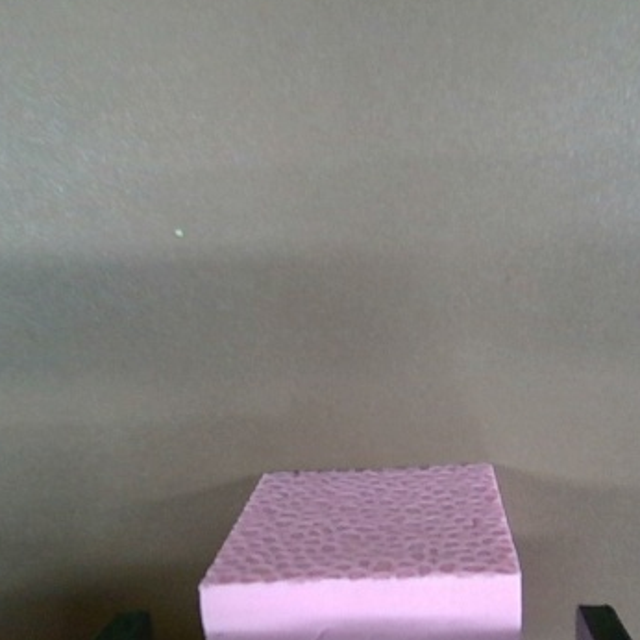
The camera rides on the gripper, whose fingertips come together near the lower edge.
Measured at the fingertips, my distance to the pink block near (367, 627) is 4.3 centimeters.
